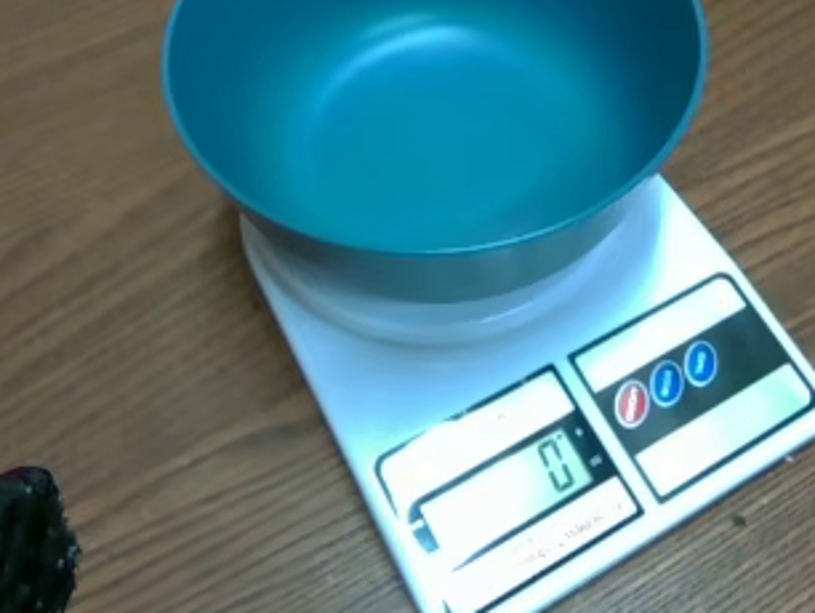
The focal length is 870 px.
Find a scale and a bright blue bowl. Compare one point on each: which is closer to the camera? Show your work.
Scale: at (552, 411), depth: about 28.6 cm
Bright blue bowl: at (440, 38), depth: about 34.8 cm
Comparison: 28.6 < 34.8
Closer to the camera: scale
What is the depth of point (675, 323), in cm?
30.4
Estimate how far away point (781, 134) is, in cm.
37.9
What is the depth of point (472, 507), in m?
0.271
